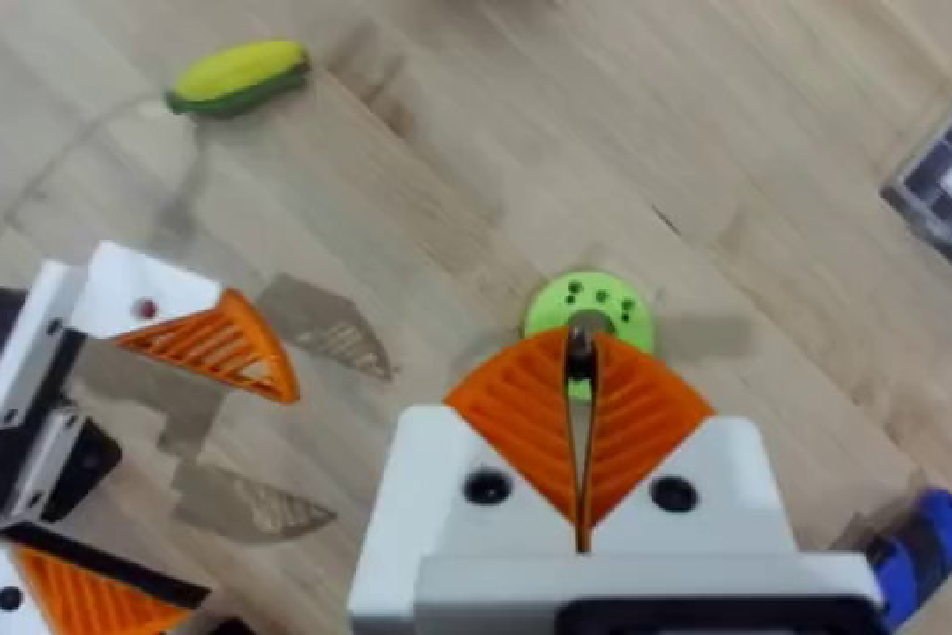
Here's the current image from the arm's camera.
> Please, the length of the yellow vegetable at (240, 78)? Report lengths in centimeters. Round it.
about 10 cm
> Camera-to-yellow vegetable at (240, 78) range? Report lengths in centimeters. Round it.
about 42 cm
